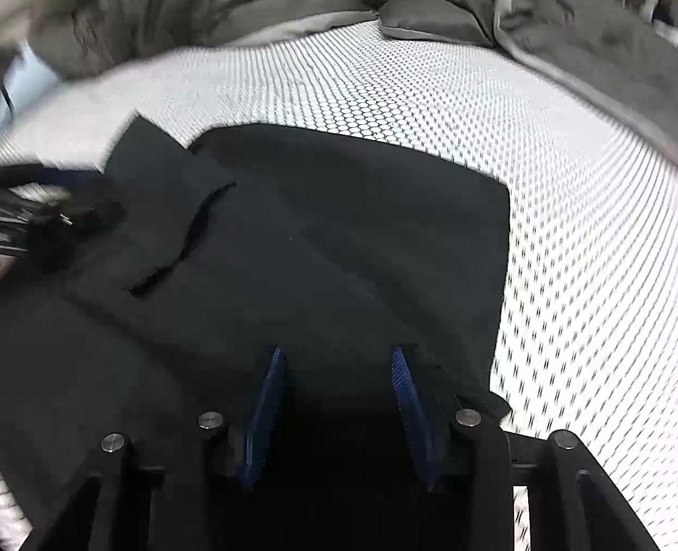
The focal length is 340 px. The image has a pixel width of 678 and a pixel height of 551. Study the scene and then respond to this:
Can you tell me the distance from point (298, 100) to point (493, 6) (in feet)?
1.42

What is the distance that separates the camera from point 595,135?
0.29 m

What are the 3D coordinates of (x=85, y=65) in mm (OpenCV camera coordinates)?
(-521, -432, 438)

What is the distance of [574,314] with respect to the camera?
16.4cm

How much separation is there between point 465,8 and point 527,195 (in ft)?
1.53

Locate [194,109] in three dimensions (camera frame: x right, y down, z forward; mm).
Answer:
(-164, -188, 324)

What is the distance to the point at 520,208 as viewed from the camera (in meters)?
0.21

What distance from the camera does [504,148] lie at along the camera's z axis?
263 mm

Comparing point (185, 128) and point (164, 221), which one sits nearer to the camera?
point (164, 221)

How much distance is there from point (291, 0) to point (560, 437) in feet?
2.25

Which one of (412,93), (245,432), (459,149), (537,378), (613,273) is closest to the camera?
(245,432)

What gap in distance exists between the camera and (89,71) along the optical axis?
0.45m

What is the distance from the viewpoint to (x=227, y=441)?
0.07m

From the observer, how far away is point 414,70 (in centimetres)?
37.5

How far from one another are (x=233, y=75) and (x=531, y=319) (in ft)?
1.49

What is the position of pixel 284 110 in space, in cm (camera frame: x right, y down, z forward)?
(-5.5, -16.7, 30.8)

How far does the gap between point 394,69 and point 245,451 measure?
448 millimetres

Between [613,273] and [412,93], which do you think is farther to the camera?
[412,93]

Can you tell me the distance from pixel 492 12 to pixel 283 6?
1.224 feet

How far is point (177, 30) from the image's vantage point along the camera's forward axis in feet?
1.44

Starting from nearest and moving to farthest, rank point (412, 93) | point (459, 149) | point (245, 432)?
point (245, 432)
point (459, 149)
point (412, 93)

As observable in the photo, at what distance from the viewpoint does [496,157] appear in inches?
10.03
